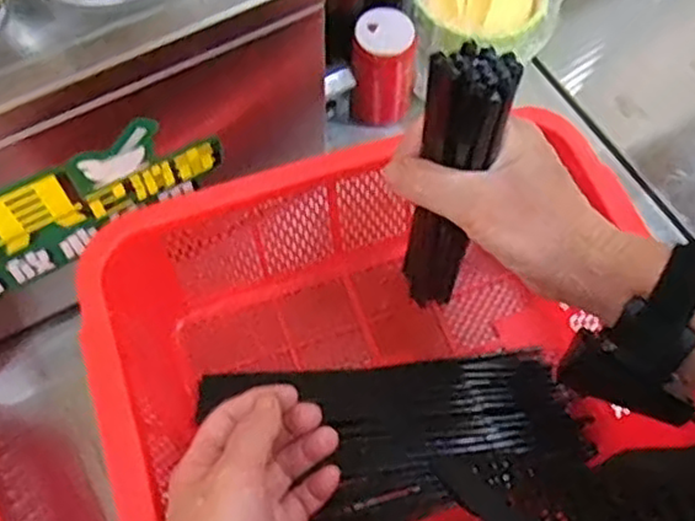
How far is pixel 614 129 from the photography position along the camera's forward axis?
0.622 m

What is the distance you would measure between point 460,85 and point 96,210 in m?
0.243

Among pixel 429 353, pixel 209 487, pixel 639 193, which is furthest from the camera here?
pixel 639 193

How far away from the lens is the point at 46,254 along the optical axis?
1.529ft

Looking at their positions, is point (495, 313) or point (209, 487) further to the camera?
point (495, 313)

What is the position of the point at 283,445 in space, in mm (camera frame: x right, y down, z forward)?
(-37, 106, 421)

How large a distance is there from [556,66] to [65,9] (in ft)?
1.492

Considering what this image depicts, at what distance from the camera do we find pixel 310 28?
436 mm

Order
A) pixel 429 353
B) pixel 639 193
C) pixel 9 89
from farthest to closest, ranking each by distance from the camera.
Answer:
pixel 639 193 → pixel 429 353 → pixel 9 89

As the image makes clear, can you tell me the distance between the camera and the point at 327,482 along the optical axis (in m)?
0.421

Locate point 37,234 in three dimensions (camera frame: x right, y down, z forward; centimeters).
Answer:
(-18.7, -1.6, 44.5)

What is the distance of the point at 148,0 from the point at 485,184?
20.8cm

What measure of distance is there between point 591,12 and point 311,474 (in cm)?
52.5

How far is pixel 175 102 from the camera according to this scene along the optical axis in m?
0.450

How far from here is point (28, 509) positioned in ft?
1.737

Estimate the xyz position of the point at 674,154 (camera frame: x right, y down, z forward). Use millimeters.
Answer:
(272, -89, 614)

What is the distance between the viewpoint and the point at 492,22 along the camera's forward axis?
0.616 m

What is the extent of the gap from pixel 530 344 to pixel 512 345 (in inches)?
0.51

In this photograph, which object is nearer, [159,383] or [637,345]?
[637,345]

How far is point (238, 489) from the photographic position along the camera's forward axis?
34.5 centimetres

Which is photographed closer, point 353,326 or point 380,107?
point 353,326

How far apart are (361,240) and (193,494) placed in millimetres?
247

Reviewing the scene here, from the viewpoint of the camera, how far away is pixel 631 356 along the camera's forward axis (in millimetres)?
397
